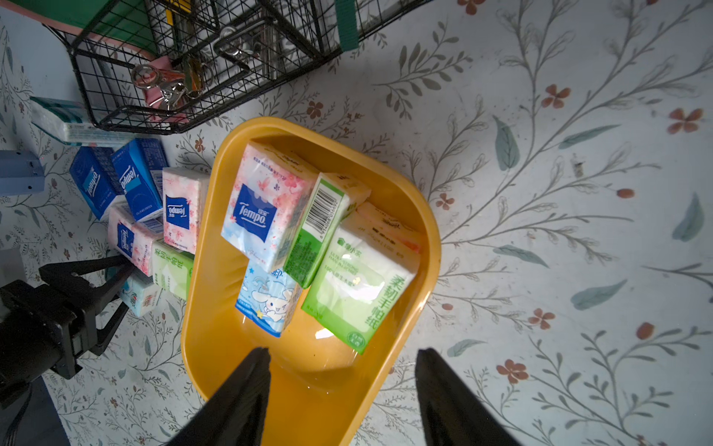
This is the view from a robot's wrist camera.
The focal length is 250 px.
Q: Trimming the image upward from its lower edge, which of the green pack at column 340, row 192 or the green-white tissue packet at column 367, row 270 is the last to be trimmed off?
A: the green pack
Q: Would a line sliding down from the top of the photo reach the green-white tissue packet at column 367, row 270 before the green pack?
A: no
